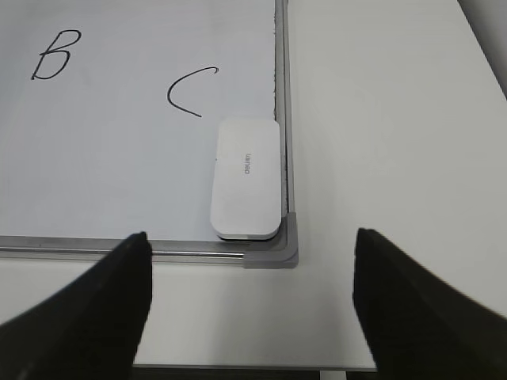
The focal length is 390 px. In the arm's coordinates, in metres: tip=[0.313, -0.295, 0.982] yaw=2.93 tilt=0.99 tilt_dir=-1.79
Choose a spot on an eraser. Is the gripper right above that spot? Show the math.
Eraser: pixel (246, 177)
Where the gripper would land: (243, 354)
Offset right in the image ~ 0.003 m
Offset up in the image ~ 0.144 m
Image right, in the arm's axes = (cos(yaw), sin(yaw)) = (cos(2.93), sin(2.93)) = (-0.978, 0.210)
Image up, in the arm's axes = (-sin(yaw), cos(yaw)) = (-0.210, -0.978)
Move = offset right * image right + offset up * image up = 0.003 * (-0.978, 0.210) + 0.144 * (-0.210, -0.978) = (-0.033, -0.140) m
Goal = tip + move = (0.313, -0.295) + (-0.033, -0.140) = (0.280, -0.435) m
Distance to move = sqrt((-0.033)**2 + (-0.140)**2) = 0.144 m
Lined up (within 0.02 m)? 0.144 >= 0.02, so no
